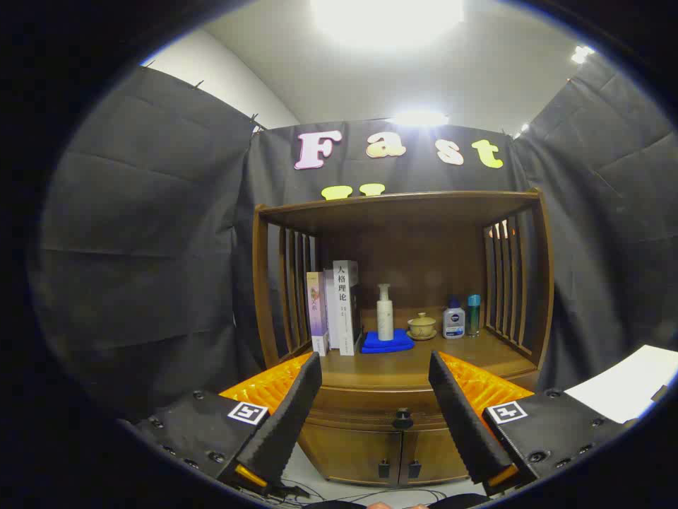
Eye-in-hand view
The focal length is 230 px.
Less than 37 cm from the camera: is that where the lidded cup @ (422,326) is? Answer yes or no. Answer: No.
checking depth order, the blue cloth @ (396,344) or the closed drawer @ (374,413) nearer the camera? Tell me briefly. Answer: Going with the closed drawer.
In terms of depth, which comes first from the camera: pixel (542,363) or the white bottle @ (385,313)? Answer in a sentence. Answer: Pixel (542,363) is nearer.
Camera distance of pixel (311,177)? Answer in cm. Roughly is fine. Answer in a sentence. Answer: I'd estimate 103 cm.
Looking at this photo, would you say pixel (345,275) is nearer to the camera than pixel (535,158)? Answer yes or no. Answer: Yes.
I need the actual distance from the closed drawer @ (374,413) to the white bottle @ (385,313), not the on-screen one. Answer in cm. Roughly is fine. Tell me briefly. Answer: Somewhere around 31 cm.
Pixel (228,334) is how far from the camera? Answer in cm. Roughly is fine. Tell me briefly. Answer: Roughly 86 cm from the viewpoint.
